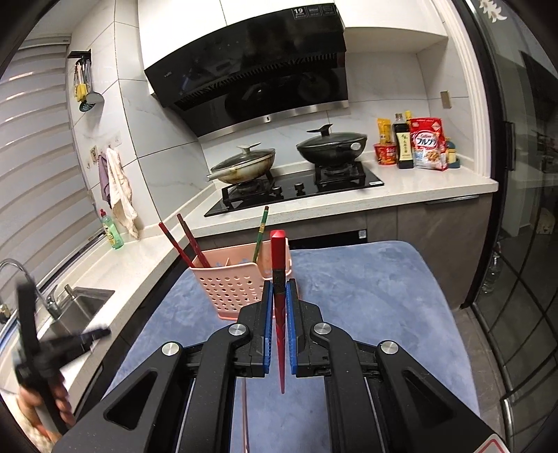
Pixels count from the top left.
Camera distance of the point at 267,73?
798 millimeters
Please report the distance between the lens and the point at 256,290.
382 millimeters
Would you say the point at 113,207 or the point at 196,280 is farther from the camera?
the point at 113,207
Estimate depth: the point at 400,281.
408 millimeters
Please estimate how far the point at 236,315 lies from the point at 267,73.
994 millimeters
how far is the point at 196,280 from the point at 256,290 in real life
297 millimeters
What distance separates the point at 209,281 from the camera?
384 millimeters
